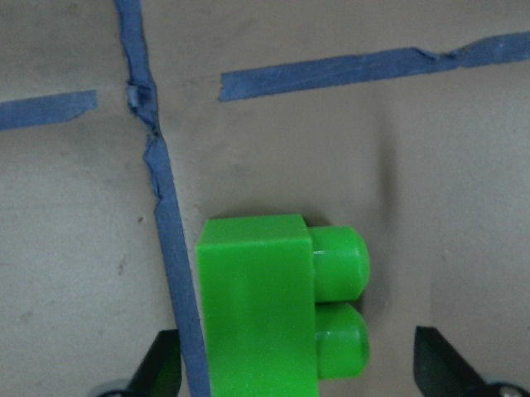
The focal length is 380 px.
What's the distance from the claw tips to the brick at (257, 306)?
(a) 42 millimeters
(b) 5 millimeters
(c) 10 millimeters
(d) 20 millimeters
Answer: (a)
